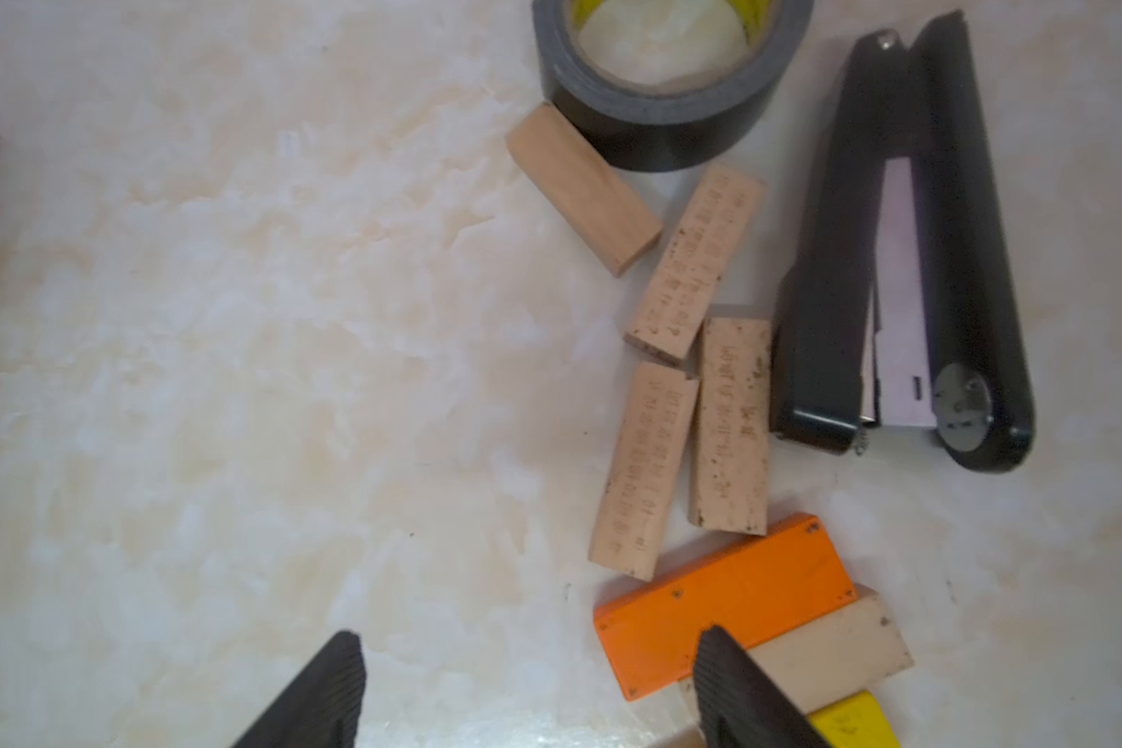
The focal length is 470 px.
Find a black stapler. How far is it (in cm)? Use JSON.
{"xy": [909, 259], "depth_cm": 16.8}
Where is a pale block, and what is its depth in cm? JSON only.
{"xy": [827, 653], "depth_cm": 16.3}
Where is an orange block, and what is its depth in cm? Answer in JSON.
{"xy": [727, 600], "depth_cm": 17.0}
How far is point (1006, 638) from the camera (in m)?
0.169
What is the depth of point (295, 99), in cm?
24.0
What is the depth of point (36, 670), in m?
0.218
